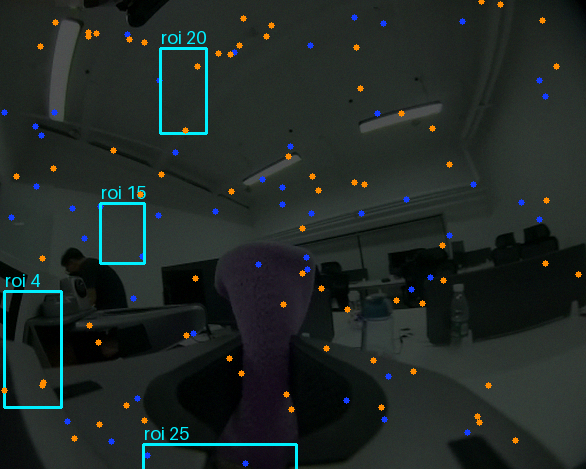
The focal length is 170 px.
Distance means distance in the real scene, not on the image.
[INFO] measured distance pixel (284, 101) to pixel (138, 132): 7.9 ft
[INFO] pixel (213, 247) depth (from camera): 11.4 ft
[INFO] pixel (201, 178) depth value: 12.1 ft
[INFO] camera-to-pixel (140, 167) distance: 8.0 ft
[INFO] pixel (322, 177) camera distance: 12.7 ft
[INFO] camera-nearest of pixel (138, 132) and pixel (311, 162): pixel (138, 132)
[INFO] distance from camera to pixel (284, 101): 7.4 ft
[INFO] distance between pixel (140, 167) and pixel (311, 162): 11.3 ft
